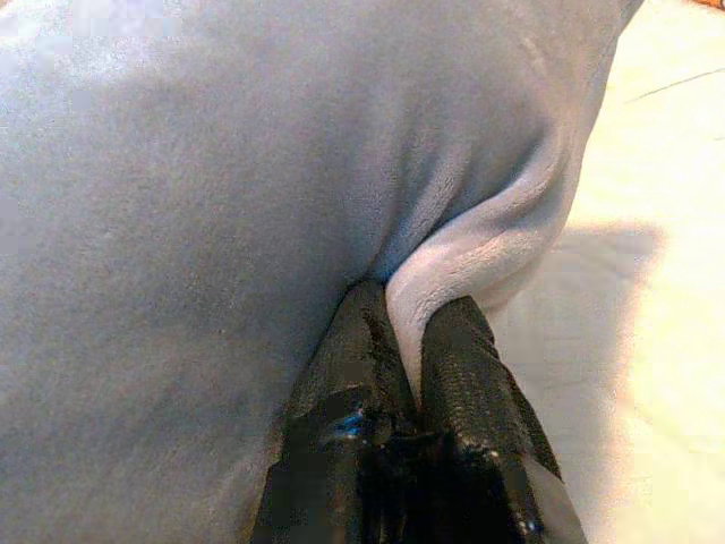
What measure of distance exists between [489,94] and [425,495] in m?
0.078

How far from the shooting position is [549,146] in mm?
100

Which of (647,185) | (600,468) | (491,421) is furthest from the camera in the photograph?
(647,185)

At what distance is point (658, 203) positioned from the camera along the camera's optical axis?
420 millimetres

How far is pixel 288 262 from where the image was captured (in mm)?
81

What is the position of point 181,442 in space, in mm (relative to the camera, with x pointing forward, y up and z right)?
(73, -28, -28)

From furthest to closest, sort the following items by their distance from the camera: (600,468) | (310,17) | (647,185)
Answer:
(647,185), (600,468), (310,17)

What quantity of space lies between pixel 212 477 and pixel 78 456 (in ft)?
0.065

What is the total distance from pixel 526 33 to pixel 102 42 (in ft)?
0.286

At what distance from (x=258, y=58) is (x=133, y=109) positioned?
0.022 meters

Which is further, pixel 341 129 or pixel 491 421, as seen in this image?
pixel 341 129

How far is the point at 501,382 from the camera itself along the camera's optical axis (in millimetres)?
66

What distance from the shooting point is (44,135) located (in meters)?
0.071

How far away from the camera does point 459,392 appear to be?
0.212ft

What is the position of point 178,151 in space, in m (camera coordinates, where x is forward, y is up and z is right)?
(0.072, 0.018, -0.029)

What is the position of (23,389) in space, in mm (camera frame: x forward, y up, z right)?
(61, -16, -45)

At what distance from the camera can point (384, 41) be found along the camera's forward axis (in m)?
0.087

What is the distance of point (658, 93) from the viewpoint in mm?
590

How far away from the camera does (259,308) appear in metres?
0.079

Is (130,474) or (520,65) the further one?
(520,65)

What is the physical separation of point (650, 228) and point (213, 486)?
42.9 centimetres

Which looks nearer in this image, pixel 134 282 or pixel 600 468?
pixel 134 282
